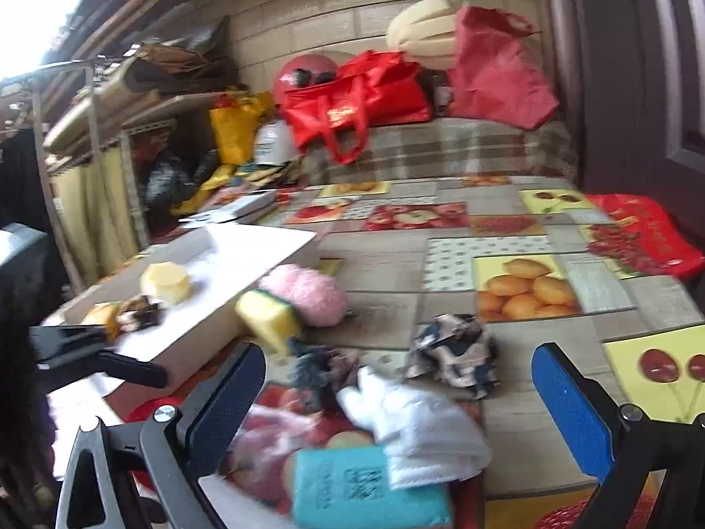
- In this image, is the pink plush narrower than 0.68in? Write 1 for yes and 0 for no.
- 0
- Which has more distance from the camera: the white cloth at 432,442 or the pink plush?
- the pink plush
